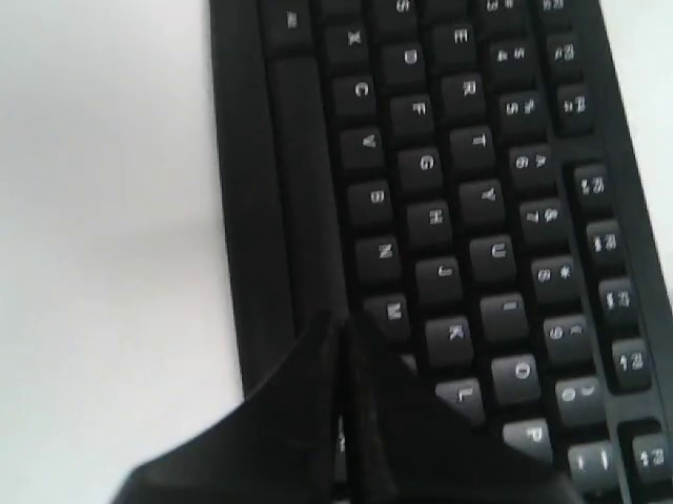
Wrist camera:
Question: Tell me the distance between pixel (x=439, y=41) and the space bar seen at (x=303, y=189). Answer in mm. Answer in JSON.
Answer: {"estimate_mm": 72}

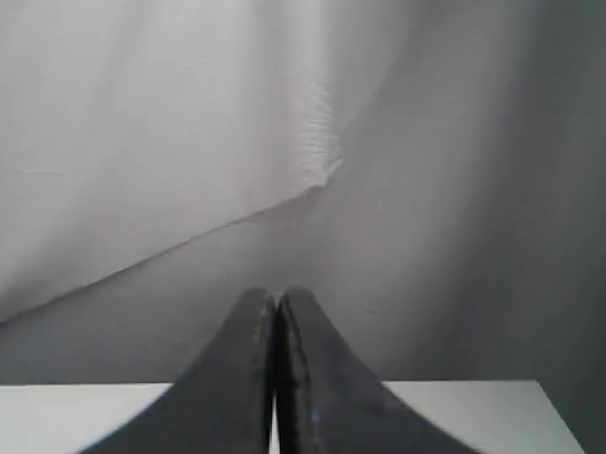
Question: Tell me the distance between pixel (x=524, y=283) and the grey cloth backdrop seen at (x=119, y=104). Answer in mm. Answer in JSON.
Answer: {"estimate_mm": 659}

